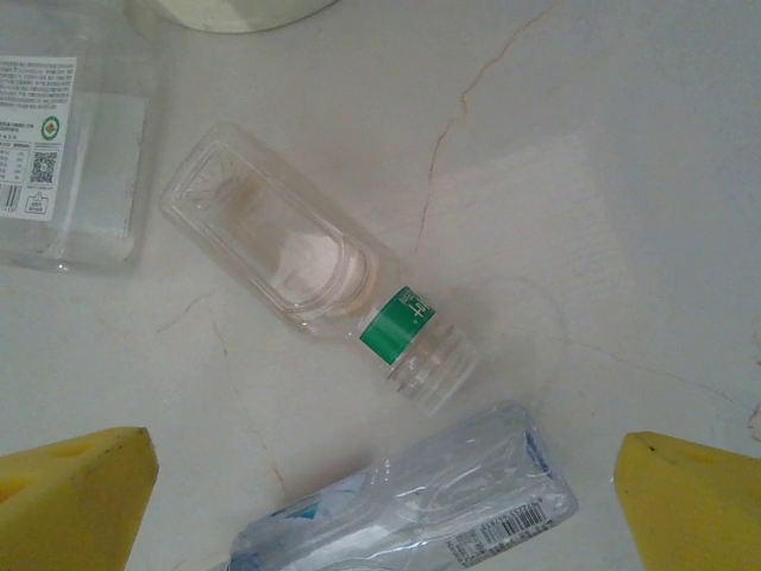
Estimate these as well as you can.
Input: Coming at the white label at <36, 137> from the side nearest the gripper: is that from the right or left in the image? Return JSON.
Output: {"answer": "right"}
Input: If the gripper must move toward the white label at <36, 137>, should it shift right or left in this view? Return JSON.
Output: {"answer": "left"}
